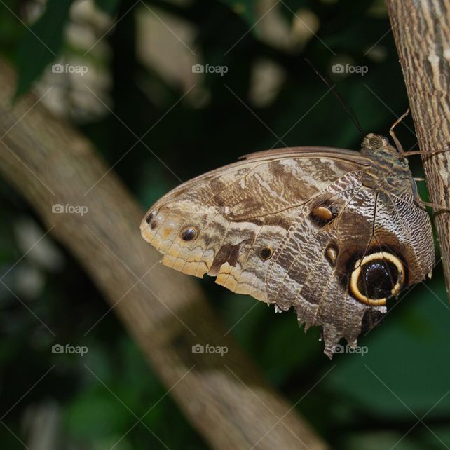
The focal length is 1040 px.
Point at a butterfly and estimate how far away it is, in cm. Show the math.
Pixel: (304, 232)
Edge pixels: (142, 221), (432, 240)
Size in pixels = √((432 - 142)² + (240 - 221)²) = 291 px
Real size ≈ 8.6 cm
Distance = focal length · real size / size in pixels = 1040 · 8.6 / 291 = 30.7 cm
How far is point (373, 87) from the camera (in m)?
0.385
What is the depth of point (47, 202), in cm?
39.7
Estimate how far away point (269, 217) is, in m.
0.303
